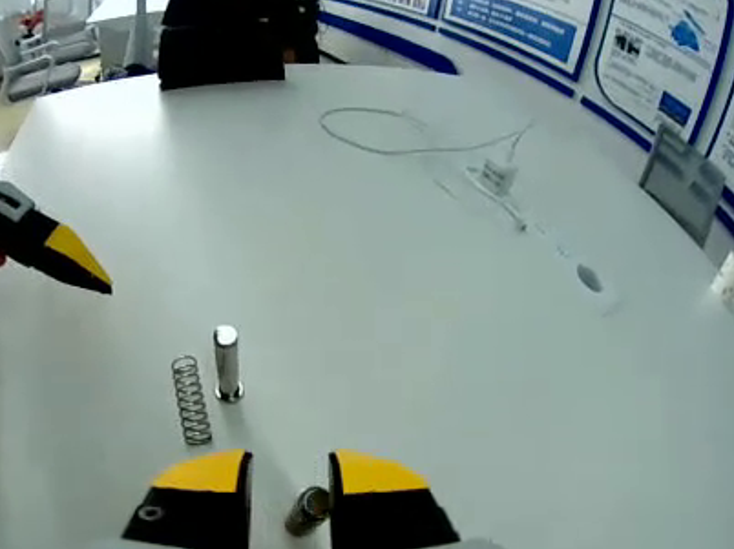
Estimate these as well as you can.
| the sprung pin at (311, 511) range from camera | 12.2 centimeters |
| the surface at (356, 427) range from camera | 21.2 centimeters |
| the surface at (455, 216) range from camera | 40.3 centimeters |
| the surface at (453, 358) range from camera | 26.6 centimeters |
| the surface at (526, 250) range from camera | 39.3 centimeters |
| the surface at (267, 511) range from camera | 16.4 centimeters |
